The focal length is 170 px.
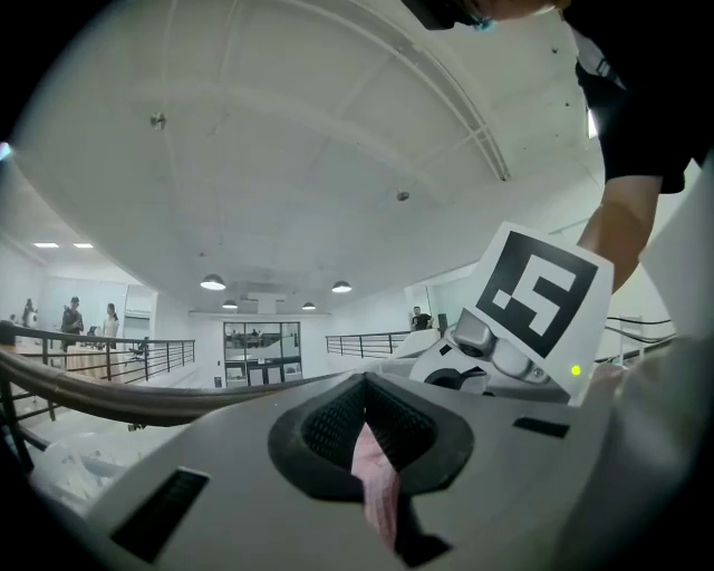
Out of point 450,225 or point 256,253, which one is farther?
point 256,253

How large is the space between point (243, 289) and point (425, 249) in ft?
19.828

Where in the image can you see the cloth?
(377, 481)

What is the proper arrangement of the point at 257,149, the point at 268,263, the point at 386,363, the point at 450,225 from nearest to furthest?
the point at 386,363 < the point at 257,149 < the point at 450,225 < the point at 268,263

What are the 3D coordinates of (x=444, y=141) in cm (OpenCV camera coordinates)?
(126.3, -219.6, 186.2)

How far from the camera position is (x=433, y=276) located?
365.0 cm

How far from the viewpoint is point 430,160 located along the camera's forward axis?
2.227 metres

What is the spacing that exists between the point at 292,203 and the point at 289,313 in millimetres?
4812

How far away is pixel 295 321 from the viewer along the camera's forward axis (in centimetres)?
678.7

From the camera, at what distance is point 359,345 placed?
5.737 m

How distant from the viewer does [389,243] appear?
4.459 meters

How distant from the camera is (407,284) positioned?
13.706ft

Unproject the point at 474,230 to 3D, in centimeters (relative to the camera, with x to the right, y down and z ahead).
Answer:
(225.6, -114.8, 283.1)

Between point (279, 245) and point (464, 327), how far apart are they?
467.3cm

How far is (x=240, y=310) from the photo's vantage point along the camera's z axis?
226.75 inches

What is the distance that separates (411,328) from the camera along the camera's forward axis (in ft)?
14.257

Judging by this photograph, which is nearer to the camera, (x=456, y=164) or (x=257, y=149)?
(x=257, y=149)

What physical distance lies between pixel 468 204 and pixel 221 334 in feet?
29.429
